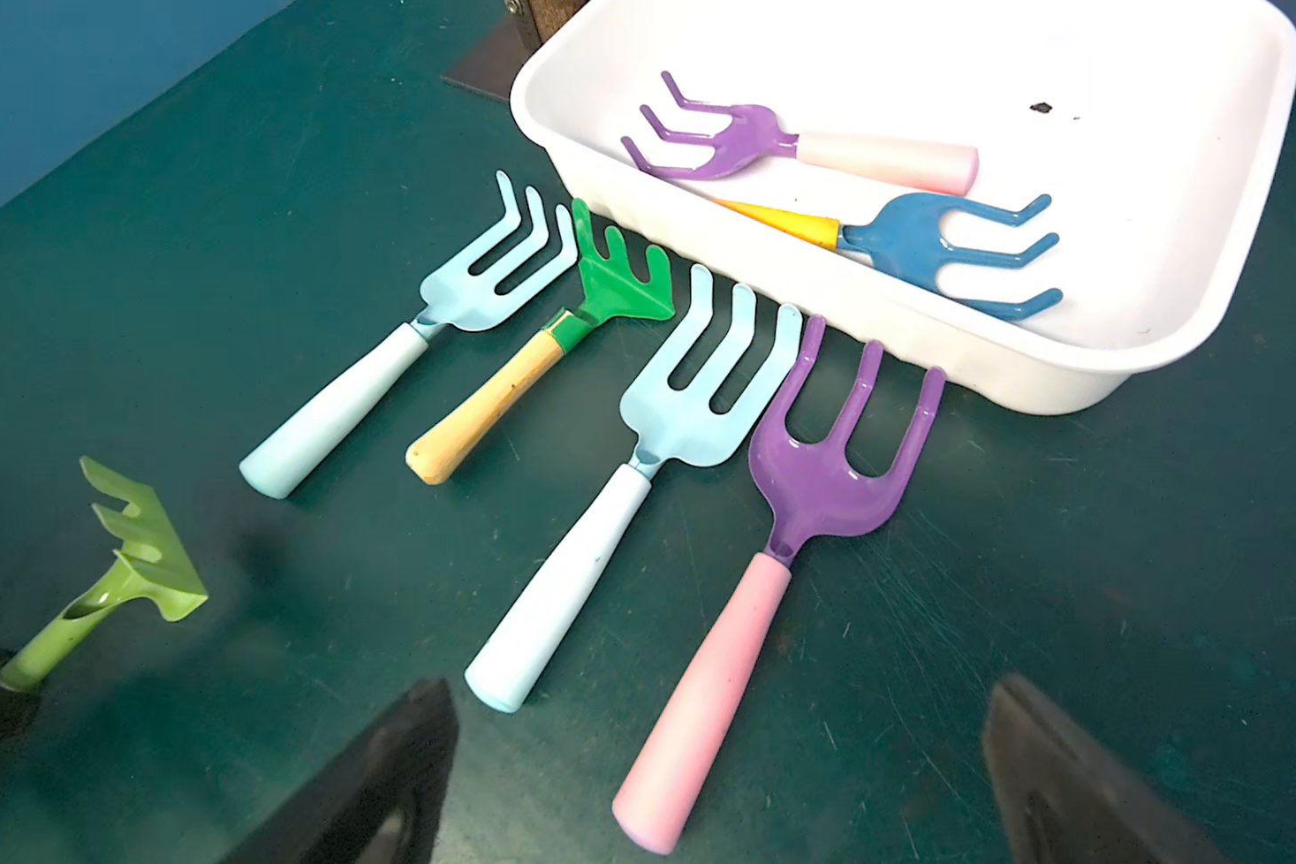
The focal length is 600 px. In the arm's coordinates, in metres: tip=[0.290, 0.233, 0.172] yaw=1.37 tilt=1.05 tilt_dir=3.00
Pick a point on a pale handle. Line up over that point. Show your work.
Pale handle: pixel (670, 770)
Going straight down, the gripper lands at: (752, 783)
Offset right in the picture ≈ -0.029 m
Offset up in the picture ≈ 0.002 m
Picture right, in the arm's axes = (cos(yaw), sin(yaw)) = (cos(1.37), sin(1.37)) = (0.199, 0.980)
Picture up, in the arm's axes = (-sin(yaw), cos(yaw)) = (-0.980, 0.199)
Move = offset right · picture right + offset up · picture up = -0.029 · (0.199, 0.980) + 0.002 · (-0.980, 0.199) = (-0.008, -0.028) m
Goal = tip + move = (0.290, 0.233) + (-0.008, -0.028) = (0.282, 0.205) m
Length of the move = √((-0.008)² + (-0.028)²) = 0.029 m
Lined up to begin with (within 0.02 m)? 0.029 ≥ 0.02, so no
